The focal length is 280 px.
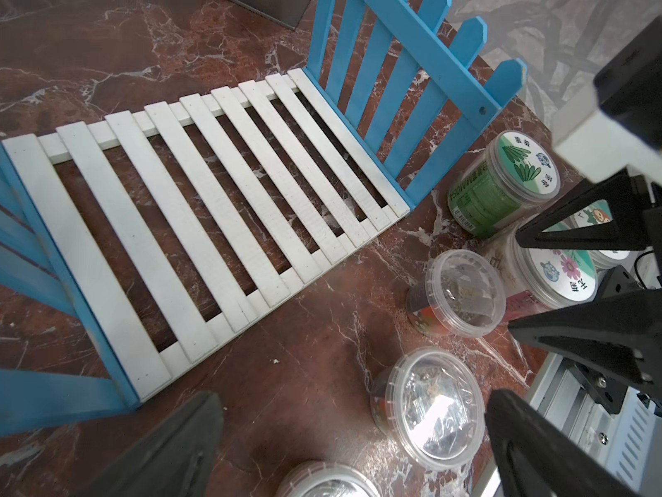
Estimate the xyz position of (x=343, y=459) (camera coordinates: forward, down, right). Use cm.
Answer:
(21.3, 15.1, 1.0)

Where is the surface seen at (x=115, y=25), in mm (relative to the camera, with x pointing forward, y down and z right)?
(322, -227, -232)

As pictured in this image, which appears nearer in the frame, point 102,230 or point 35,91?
point 102,230

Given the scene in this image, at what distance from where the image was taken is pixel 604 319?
126mm

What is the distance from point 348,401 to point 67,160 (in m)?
0.293

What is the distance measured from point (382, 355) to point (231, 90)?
0.295 metres

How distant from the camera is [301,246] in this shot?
0.252 m

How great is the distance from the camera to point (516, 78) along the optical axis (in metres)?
0.177

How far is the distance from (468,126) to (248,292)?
21.9cm

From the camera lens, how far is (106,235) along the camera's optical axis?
228mm

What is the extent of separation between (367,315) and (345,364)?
1.82 inches

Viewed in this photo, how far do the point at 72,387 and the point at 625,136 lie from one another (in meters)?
0.256

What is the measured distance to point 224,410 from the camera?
20.9 cm

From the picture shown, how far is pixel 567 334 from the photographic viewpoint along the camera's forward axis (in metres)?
0.145

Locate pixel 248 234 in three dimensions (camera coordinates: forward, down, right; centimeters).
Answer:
(24.5, -1.1, -6.9)

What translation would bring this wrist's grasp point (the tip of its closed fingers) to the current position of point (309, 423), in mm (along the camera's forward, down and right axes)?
(122, 76, -24)

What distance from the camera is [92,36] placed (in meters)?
0.308

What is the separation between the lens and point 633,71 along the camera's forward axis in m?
0.090

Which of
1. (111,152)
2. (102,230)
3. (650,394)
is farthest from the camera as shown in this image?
(111,152)

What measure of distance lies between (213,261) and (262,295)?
46 mm

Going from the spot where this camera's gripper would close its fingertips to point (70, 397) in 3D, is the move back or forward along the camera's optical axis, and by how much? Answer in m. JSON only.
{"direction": "forward", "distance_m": 0.038}

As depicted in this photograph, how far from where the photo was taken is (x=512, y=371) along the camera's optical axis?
0.901ft

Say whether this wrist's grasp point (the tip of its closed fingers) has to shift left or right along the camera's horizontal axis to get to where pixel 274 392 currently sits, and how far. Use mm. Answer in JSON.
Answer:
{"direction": "left", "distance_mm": 50}

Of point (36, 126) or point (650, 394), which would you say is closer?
point (650, 394)

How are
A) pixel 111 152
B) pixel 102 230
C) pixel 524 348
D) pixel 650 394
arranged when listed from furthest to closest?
1. pixel 524 348
2. pixel 111 152
3. pixel 102 230
4. pixel 650 394

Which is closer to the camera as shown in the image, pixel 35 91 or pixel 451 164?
pixel 451 164

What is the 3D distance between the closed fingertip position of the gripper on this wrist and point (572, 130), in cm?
13.2
